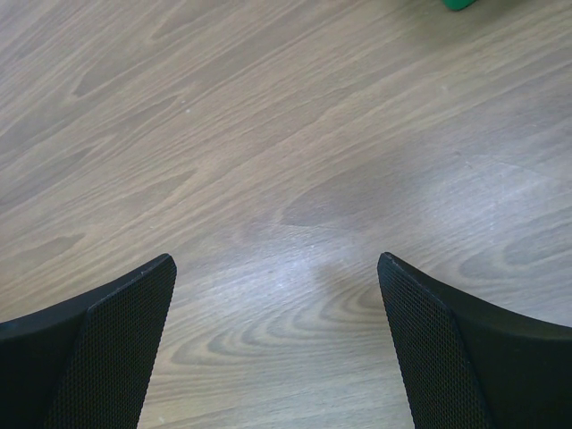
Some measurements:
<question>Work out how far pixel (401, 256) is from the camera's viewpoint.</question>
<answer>approx. 21.2 cm</answer>
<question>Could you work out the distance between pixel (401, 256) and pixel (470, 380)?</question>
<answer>approx. 14.1 cm</answer>
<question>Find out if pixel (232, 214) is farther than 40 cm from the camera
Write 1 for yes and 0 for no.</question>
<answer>0</answer>
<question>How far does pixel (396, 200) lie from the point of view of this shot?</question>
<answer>approx. 21.8 cm</answer>
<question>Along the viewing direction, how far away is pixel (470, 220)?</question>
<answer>approx. 20.0 cm</answer>
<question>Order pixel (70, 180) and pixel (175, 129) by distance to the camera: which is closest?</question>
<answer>pixel (175, 129)</answer>
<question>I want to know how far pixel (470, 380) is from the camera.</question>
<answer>approx. 7.4 cm</answer>
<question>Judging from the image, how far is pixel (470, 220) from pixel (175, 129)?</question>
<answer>approx. 23.5 cm</answer>
